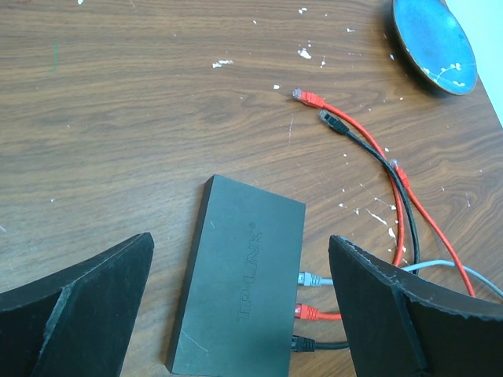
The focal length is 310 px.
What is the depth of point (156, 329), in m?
0.24
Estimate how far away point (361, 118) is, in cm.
41.9
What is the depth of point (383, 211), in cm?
39.1
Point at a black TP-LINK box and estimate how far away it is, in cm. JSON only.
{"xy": [233, 327], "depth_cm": 24.4}
